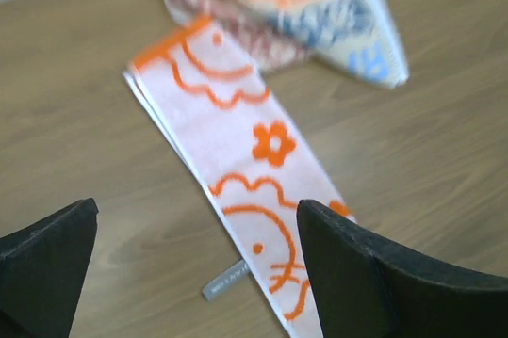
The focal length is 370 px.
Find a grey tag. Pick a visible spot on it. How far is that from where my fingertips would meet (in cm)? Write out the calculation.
Where the fingertips would meet: at (196, 206), depth ≈ 14.9 cm
Grey tag: at (220, 285), depth ≈ 36.4 cm
Ahead = object depth - fingertip depth = 36.4 - 14.9 = 21.5 cm
Right of the fingertips ≈ 1.5 cm
Down from the fingertips ≈ 10.2 cm
Distance = sqrt(ahead^2 + right^2 + down^2) = sqrt(21.5^2 + 1.5^2 + 10.2^2) = 23.8 cm
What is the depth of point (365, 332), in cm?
8.8
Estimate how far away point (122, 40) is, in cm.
40.1
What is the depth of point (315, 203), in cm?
13.5
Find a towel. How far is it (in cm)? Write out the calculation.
Position in the image: (201, 88)
Edge pixels: (225, 227), (320, 166)
Apparent span = sqrt((320 - 225)^2 + (227 - 166)^2) = 113 px
Physical span ≈ 12.2 cm
Distance from the camera = focal length * physical span / apparent span = 370 * 12.2 / 113 = 39.9 cm
